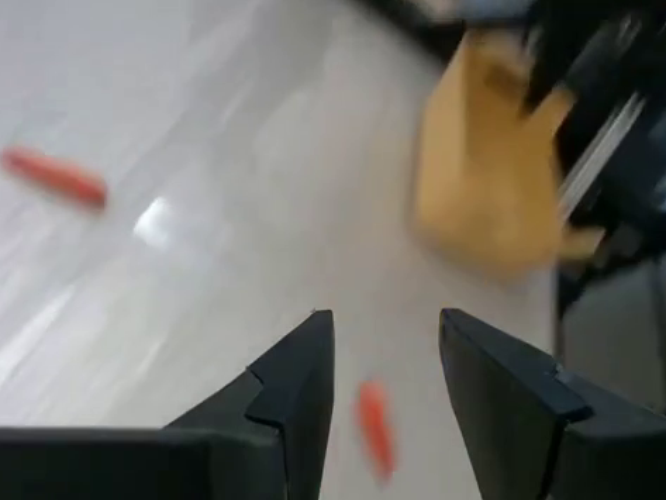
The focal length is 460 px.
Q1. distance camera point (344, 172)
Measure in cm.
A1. 38.0

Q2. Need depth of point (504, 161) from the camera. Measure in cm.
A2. 49.5

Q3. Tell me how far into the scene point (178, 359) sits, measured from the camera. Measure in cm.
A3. 25.0

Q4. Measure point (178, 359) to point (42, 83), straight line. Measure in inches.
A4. 7.6

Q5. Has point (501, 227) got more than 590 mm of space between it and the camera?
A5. Nope.

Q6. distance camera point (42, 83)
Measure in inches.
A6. 11.2

